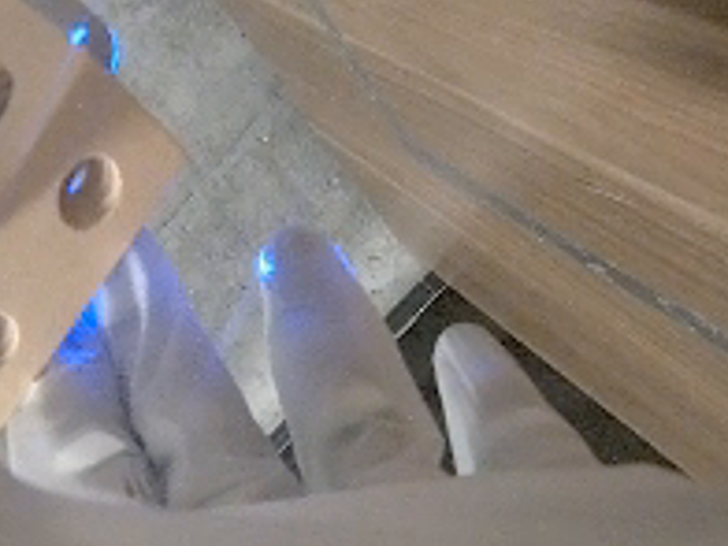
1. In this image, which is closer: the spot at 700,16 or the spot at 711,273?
the spot at 700,16
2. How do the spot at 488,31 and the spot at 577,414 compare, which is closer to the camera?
the spot at 488,31
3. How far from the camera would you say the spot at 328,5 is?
17.1in
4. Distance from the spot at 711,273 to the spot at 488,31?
4.2in
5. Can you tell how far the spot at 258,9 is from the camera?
22.0in
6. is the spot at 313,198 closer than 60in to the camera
yes
